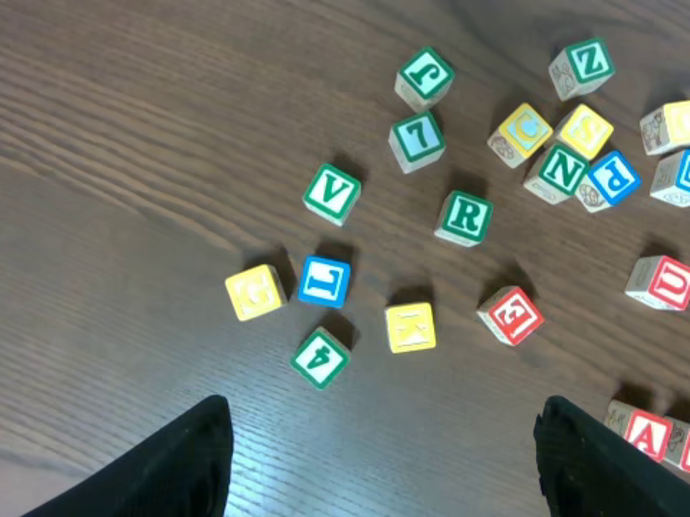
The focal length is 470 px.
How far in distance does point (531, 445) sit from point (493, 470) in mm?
33

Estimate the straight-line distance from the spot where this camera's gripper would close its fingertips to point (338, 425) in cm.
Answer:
25.8

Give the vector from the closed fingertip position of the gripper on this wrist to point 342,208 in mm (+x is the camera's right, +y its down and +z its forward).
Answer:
(-7, -67, 223)

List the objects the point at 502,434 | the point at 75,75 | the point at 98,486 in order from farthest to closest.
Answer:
the point at 75,75, the point at 502,434, the point at 98,486

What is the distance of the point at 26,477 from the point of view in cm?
34.1

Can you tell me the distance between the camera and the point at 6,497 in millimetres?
340

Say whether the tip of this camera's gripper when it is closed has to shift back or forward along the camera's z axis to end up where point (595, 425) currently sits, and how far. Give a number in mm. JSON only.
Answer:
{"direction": "back", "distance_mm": 19}

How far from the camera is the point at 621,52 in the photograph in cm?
35.2

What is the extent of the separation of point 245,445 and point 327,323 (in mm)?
104

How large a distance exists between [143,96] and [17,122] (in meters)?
0.092

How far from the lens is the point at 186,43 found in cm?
36.2

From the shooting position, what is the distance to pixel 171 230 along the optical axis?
35.1 cm

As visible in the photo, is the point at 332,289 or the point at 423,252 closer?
the point at 332,289

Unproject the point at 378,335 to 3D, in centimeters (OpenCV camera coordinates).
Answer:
(2.5, 5.6, 34.1)

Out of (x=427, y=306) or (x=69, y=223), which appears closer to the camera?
(x=427, y=306)

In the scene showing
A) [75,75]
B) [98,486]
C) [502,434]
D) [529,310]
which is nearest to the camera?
[98,486]

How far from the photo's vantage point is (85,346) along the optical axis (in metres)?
0.346

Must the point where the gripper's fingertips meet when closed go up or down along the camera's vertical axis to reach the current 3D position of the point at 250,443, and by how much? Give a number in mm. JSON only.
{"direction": "down", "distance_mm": 98}

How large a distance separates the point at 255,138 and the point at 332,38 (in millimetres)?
98

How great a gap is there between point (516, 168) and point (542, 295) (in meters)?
0.098

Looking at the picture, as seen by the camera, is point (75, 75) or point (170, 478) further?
point (75, 75)

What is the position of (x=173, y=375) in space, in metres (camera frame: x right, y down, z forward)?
(-0.122, 0.084, 0.343)

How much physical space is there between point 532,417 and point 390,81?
0.900ft

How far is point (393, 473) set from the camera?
1.094 feet

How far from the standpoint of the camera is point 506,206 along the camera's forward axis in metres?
0.346

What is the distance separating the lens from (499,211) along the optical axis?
34.5 cm

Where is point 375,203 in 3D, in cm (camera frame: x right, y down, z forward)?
(2.4, -4.1, 34.9)
